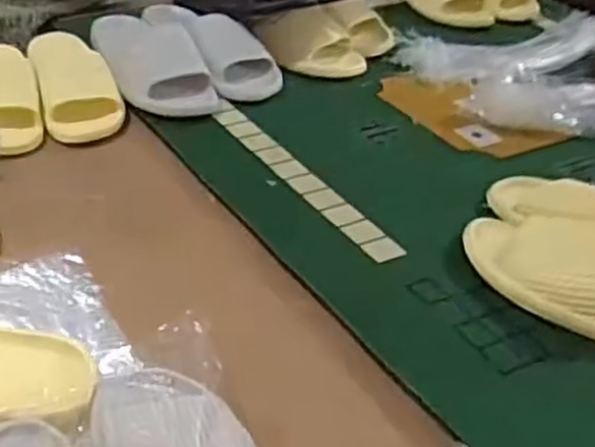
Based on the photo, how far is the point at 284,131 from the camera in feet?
3.160

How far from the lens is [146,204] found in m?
0.757

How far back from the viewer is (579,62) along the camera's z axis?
47.90 inches

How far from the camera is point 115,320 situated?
2.018 feet

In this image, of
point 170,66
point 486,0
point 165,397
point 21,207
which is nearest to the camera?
point 165,397

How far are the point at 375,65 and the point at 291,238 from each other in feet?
1.450

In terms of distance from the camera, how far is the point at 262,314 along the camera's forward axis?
654 mm

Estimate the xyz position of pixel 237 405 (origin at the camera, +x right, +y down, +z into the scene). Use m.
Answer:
(-0.049, 0.143, 0.591)

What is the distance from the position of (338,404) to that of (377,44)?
2.231 feet

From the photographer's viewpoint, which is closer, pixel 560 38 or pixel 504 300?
pixel 504 300

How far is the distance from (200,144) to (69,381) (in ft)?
1.334

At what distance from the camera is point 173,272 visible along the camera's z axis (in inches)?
26.48

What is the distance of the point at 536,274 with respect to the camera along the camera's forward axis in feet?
2.416

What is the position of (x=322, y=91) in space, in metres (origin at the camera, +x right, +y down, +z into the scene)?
(0.029, -0.182, 1.050)

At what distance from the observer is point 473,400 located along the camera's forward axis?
2.233 ft

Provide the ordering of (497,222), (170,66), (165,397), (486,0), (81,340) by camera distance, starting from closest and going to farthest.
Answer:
(165,397) < (81,340) < (497,222) < (170,66) < (486,0)

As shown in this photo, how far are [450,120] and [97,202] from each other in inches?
19.79

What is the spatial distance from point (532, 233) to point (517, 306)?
0.277 ft

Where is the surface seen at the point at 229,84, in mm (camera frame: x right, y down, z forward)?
(-90, -180, 958)

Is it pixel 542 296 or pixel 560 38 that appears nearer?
pixel 542 296

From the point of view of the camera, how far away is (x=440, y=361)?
2.277 ft

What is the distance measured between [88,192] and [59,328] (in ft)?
0.695

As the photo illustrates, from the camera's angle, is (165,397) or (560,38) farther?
(560,38)
